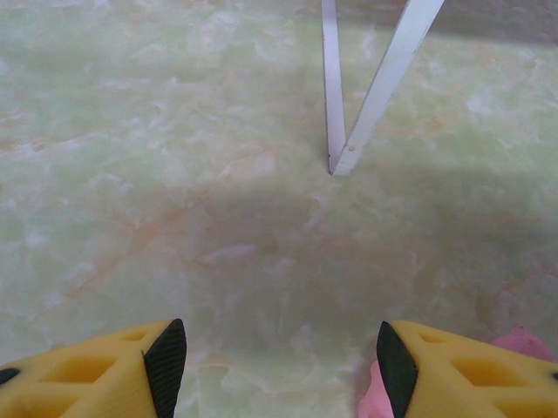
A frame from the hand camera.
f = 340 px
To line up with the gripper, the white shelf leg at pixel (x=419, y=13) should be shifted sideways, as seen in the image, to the left.
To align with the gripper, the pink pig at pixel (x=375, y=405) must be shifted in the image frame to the left.
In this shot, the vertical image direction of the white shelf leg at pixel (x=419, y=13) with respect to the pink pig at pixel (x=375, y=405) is up.
